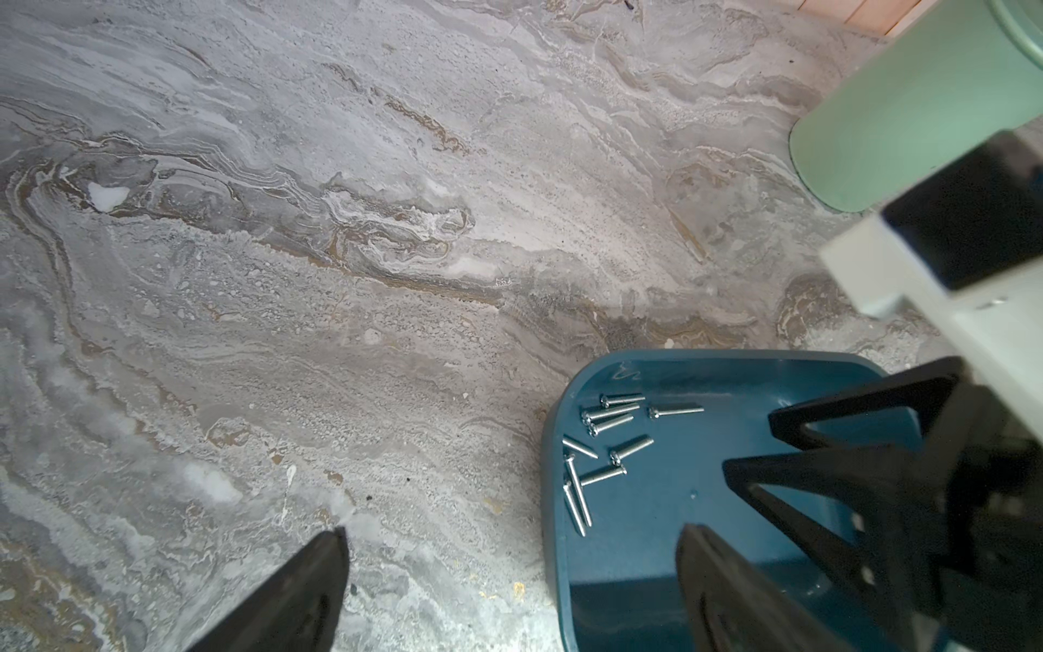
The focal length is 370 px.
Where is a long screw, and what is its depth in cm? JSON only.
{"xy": [646, 440], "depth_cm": 25.0}
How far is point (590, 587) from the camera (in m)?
0.223
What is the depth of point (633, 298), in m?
0.279
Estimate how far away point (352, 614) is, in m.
0.200
